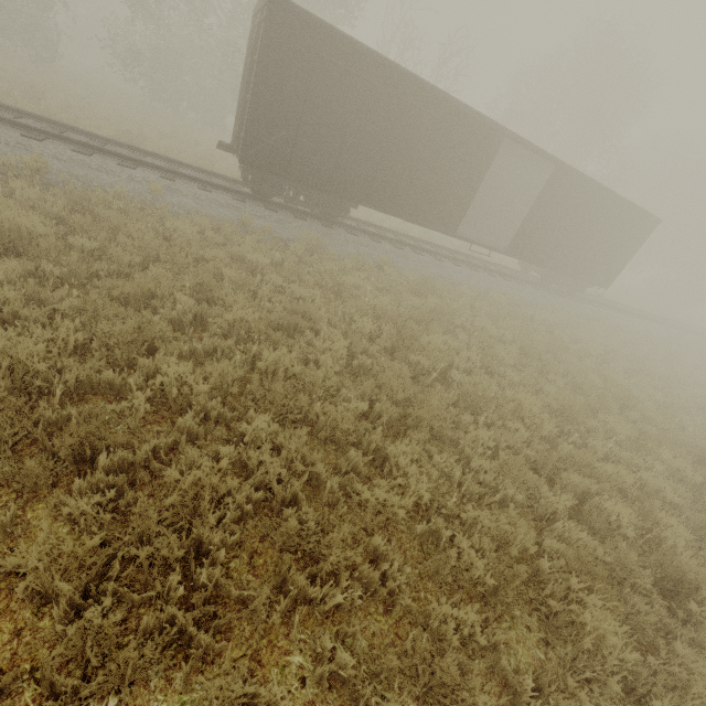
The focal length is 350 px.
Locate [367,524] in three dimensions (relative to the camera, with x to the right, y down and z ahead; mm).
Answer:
(168, 1931, 3975)

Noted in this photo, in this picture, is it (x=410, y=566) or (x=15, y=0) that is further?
(x=15, y=0)

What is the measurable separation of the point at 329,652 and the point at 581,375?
9.48 metres

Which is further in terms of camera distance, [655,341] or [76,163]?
[655,341]

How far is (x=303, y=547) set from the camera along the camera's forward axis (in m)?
3.31

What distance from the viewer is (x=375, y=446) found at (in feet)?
16.1

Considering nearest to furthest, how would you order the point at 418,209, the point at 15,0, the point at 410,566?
the point at 410,566 → the point at 418,209 → the point at 15,0

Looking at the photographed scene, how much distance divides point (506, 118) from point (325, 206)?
2507 centimetres

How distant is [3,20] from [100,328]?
26.7 m

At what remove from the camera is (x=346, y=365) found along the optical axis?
22.0 feet

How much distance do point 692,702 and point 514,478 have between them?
100 inches

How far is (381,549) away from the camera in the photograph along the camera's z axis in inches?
146

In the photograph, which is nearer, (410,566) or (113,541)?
(113,541)

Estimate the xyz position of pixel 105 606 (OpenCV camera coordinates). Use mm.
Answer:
(-1784, 1824, 2543)

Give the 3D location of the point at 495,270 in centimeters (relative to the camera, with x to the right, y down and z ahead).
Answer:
(663, -382, 1639)

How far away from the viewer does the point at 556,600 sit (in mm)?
3832

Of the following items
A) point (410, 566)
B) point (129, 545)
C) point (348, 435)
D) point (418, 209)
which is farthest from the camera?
point (418, 209)

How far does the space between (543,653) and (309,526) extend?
272 centimetres

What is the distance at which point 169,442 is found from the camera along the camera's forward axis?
387 centimetres

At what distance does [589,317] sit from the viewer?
17.9 metres

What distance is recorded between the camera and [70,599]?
246 centimetres

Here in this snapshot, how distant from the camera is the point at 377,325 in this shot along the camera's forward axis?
8.33 m
